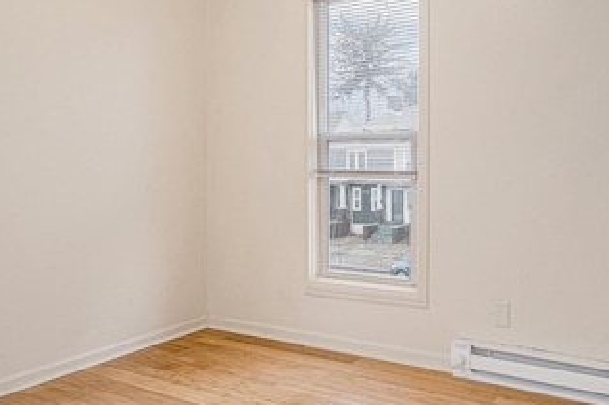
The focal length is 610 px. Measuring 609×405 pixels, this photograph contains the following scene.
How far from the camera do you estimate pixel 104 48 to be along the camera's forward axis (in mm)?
3762

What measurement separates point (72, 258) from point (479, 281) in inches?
88.9

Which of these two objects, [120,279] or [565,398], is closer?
[565,398]

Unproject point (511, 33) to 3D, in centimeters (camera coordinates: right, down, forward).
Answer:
(106, -87, 292)

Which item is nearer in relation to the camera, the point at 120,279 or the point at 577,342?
the point at 577,342

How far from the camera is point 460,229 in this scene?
10.5 feet

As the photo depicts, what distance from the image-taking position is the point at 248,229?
166 inches

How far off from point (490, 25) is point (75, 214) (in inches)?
99.0

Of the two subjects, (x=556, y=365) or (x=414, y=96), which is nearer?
(x=556, y=365)

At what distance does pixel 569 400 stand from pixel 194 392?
6.12ft

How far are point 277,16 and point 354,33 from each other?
1.85 feet

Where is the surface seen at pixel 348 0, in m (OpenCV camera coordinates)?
(0.28, -1.25, 3.68)

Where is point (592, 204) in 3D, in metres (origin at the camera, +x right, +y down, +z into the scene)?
(1.38, 0.02, 2.72)

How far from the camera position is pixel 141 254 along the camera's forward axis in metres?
4.06

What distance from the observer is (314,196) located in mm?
3897

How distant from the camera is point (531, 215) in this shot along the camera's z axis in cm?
293

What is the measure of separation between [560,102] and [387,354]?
1752 mm

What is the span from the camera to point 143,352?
4024 millimetres

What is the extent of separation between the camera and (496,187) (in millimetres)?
3046

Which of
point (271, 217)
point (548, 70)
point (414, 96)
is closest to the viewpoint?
point (548, 70)

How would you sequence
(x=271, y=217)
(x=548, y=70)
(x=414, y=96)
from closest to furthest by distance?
(x=548, y=70), (x=414, y=96), (x=271, y=217)

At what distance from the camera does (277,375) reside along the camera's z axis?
346 cm

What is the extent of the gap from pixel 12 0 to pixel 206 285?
2.12 metres
